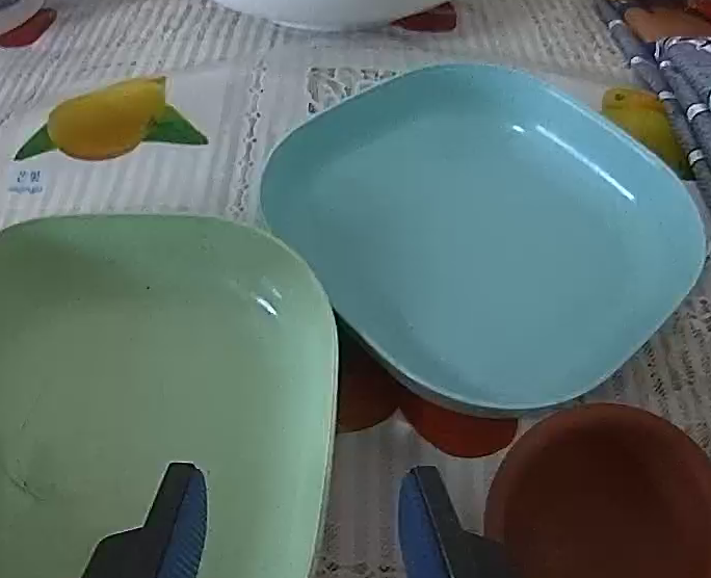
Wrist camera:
Depth comparison of the brown saucer at (608, 518) and the blue plate at (483, 227): the farther is the blue plate.
Of the pair the green plate at (94, 414) and the point at (667, 120), the one farther out is the point at (667, 120).
Looking through the camera, the point at (33, 287) is about 0.197 m away.
The 3D distance between the point at (53, 250) and the green plate at (94, 414) comes to 0.057 m.
Looking through the camera, the point at (115, 403) is about 0.184 m away.
The z-distance from the camera to the point at (284, 361) is 0.180 m.
Along the camera's viewing axis, the point at (364, 232) is 0.230 m out.
